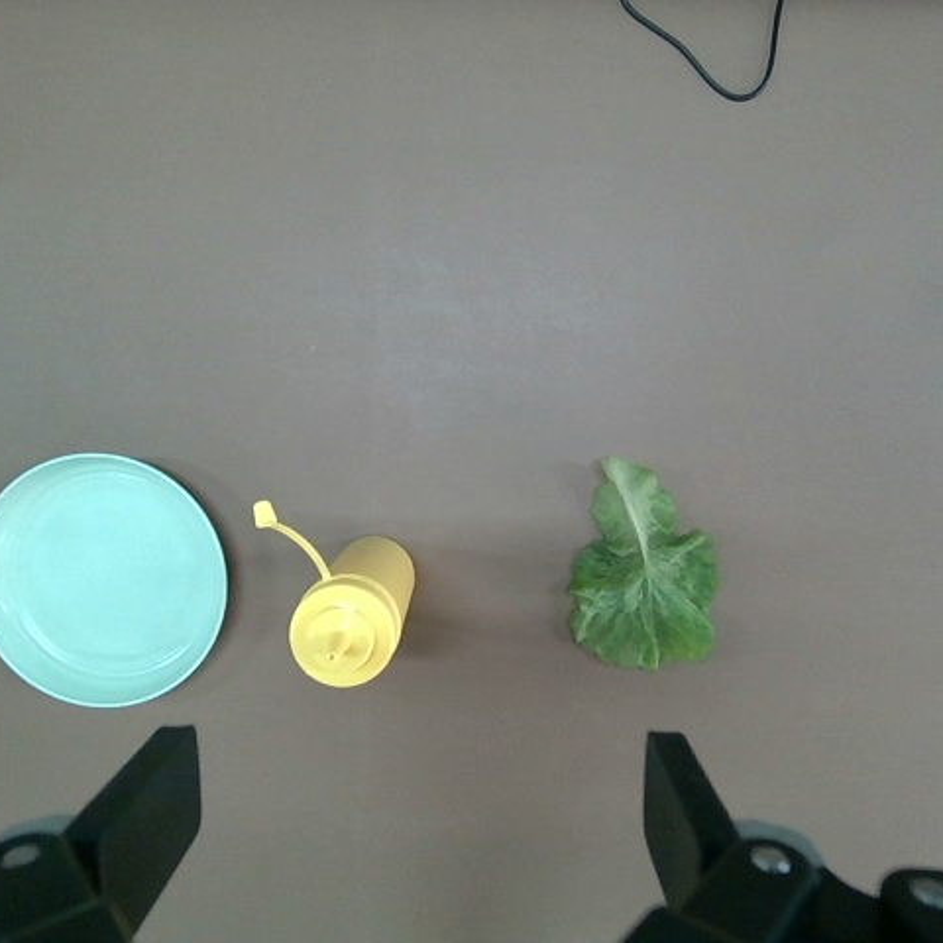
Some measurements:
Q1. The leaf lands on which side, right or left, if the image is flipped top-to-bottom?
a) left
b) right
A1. b) right

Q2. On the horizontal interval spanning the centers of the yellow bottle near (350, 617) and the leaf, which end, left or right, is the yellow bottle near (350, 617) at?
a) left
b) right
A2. a) left

